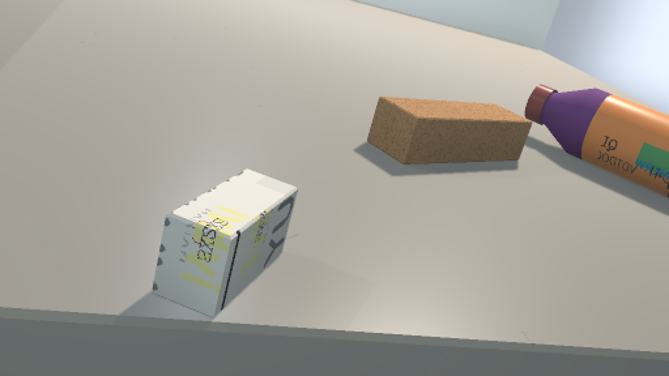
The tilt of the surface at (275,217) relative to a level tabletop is 90 deg.
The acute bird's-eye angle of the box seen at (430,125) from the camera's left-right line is 37 deg.
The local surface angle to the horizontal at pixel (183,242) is 90 deg.
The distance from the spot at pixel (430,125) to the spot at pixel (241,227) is 8 inches.
